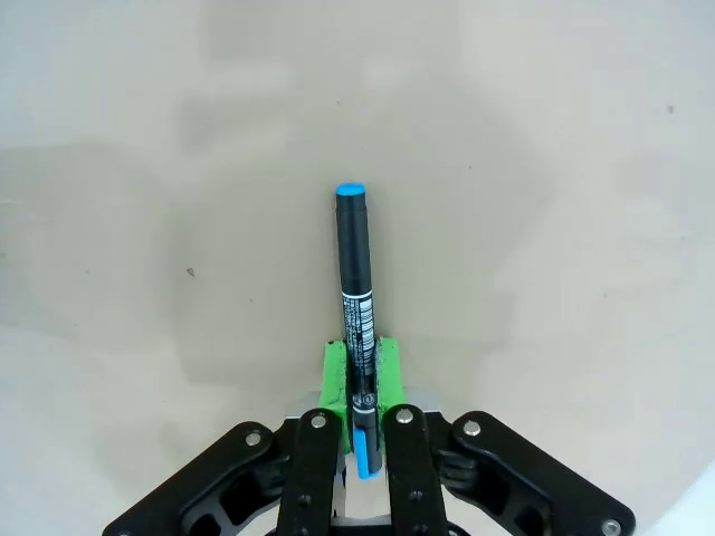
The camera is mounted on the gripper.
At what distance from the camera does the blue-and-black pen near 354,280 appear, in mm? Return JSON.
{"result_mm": 129}

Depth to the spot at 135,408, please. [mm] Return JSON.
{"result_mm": 158}

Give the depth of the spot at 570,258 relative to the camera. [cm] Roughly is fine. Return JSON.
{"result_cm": 15}

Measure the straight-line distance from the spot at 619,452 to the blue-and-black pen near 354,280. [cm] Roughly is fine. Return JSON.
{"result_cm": 23}

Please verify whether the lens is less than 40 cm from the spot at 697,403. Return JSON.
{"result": true}

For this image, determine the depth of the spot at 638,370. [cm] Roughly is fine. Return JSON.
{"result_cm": 18}

